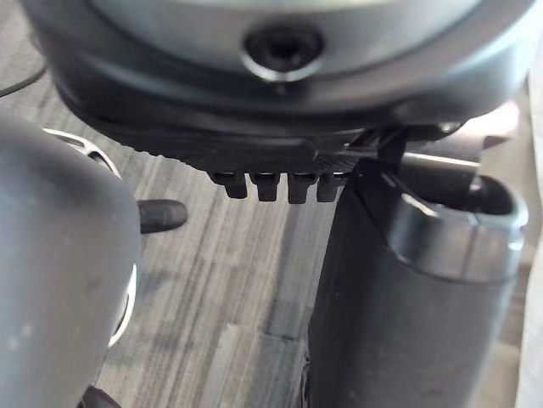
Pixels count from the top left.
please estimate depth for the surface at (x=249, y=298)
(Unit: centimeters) I'd estimate 62.2 cm.
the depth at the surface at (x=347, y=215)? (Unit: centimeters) That's 6.1 cm.
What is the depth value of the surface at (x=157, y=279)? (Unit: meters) Estimated at 0.557 m.
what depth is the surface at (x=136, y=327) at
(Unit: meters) 0.541 m or so.
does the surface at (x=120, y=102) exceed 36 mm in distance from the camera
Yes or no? Yes
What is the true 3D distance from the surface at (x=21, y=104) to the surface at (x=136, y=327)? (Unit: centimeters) I get 51.2 cm.
